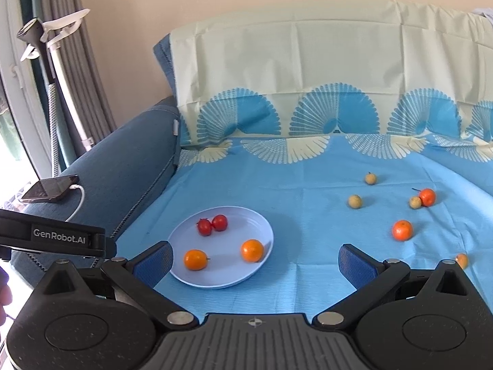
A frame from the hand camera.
Between the orange fruit at [252, 250] and the garment steamer stand at [65, 23], the nearer to the camera turns out to be the orange fruit.
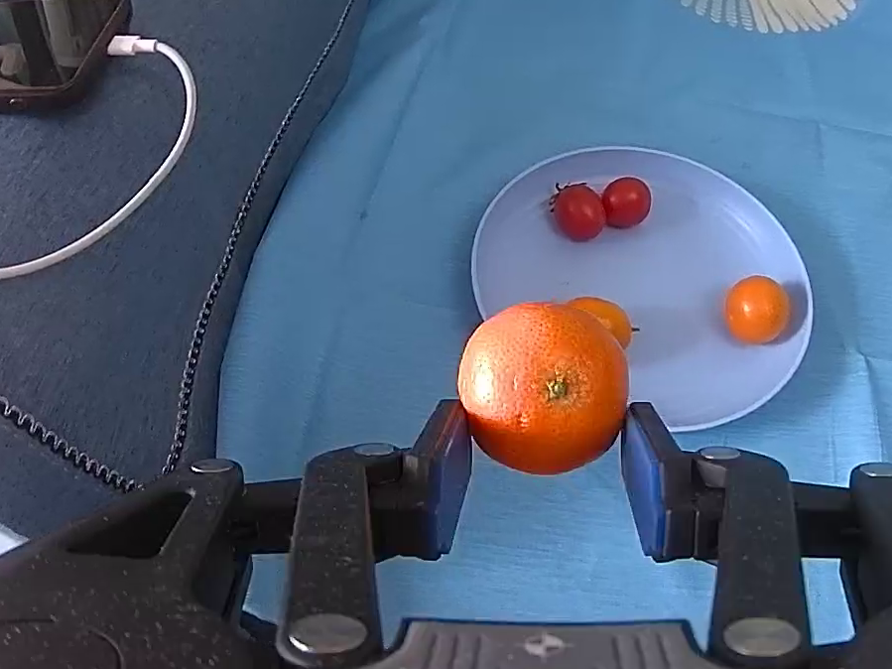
Between the phone and the orange fruit at [540, 367], the nearer to the camera turns out to be the orange fruit.
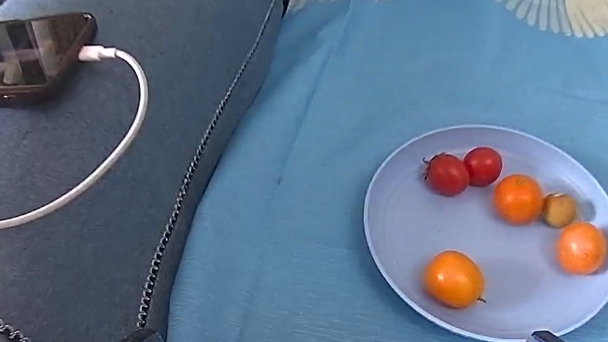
Between the orange fruit at [516, 194] and the phone, the nearer to the camera turns out to be the phone.
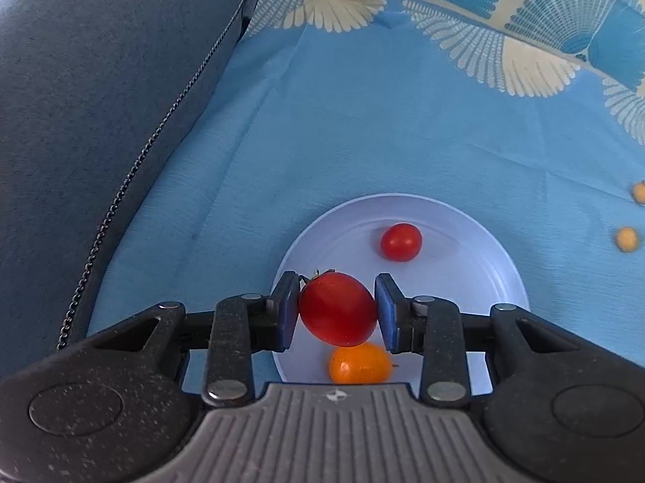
Between the blue cloth at [314, 119] and the white plate, the nearer to the camera turns out to be the white plate.
